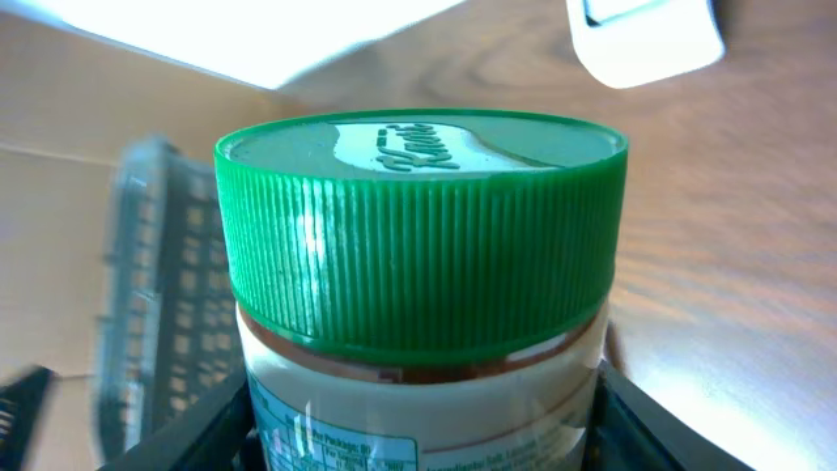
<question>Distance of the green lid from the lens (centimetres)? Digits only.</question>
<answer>5.3</answer>
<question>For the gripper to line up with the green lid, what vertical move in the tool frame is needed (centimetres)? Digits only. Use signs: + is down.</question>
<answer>-5.0</answer>
